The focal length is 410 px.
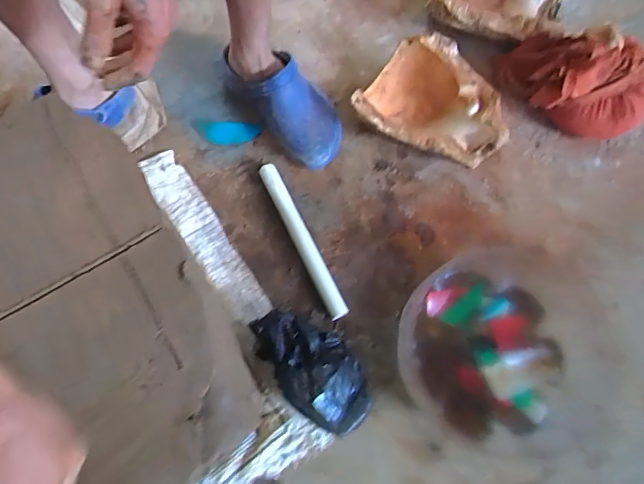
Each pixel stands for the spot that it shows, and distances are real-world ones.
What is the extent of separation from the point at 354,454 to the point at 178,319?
13.10 inches

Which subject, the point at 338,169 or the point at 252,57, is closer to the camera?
the point at 252,57

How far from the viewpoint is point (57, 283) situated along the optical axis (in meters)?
0.363

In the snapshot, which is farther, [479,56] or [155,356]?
[479,56]

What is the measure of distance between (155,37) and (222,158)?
0.343 metres

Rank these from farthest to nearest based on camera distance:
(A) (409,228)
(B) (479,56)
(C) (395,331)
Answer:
(B) (479,56) → (A) (409,228) → (C) (395,331)

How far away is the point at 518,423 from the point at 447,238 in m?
0.264

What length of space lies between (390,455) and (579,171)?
53.8cm

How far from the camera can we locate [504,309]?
1.876 ft

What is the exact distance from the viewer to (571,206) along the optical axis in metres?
0.674

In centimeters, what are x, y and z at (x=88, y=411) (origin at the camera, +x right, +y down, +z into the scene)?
(-19.0, 13.8, 33.0)

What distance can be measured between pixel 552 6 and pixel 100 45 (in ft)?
2.519

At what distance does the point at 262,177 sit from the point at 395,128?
0.718 feet

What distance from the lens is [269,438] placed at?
55.1cm

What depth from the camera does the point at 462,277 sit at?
0.602 meters

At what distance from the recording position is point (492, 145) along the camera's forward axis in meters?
0.654

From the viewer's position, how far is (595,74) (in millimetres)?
672

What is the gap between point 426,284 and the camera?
1.762 feet

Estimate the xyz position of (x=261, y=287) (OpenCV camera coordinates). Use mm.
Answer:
(-93, 68, 626)

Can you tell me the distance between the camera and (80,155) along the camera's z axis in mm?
411

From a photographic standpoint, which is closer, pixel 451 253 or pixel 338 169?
pixel 451 253

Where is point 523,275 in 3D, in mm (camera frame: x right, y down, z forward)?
(269, 45, 568)

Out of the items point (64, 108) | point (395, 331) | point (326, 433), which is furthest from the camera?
point (395, 331)
